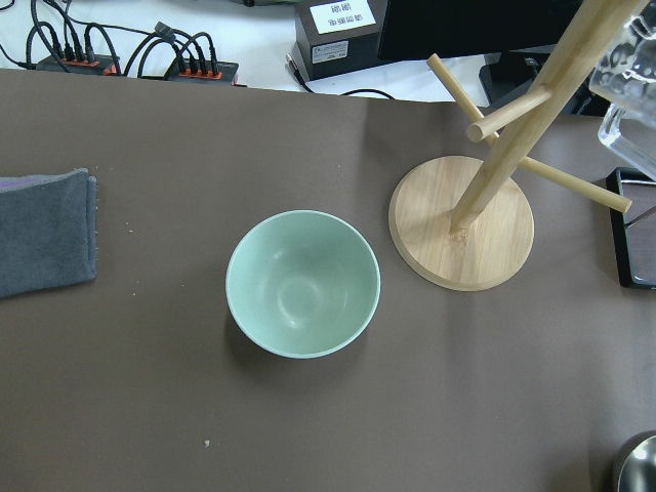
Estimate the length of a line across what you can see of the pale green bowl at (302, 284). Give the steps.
Actual span: about 13.3 cm
Edges: (226, 284), (379, 284)
Span in the image = 379 - 226 = 153 px
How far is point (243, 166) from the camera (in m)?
0.516
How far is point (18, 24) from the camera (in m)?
0.708
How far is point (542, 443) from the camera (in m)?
0.422
